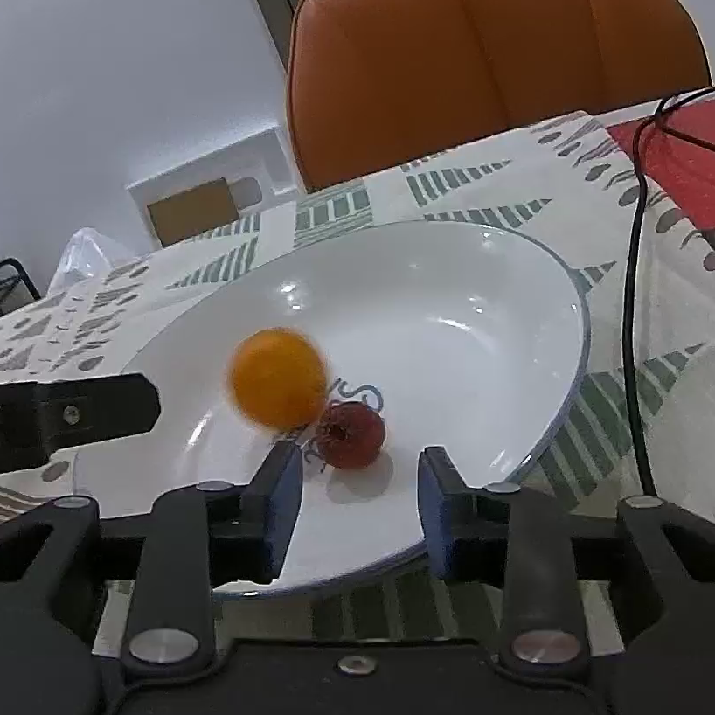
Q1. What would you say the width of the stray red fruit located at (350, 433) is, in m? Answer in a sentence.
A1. Edge to edge, the stray red fruit located at (350, 433) spans 0.024 metres.

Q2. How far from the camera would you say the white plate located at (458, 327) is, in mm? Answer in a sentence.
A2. From the viewpoint of this photo, the white plate located at (458, 327) is 274 millimetres away.

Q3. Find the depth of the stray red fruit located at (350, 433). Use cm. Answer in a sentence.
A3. The depth of the stray red fruit located at (350, 433) is 22.4 centimetres.

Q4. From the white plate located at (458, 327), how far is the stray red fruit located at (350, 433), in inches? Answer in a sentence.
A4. The 3D distance between the white plate located at (458, 327) and the stray red fruit located at (350, 433) comes to 3.0 inches.

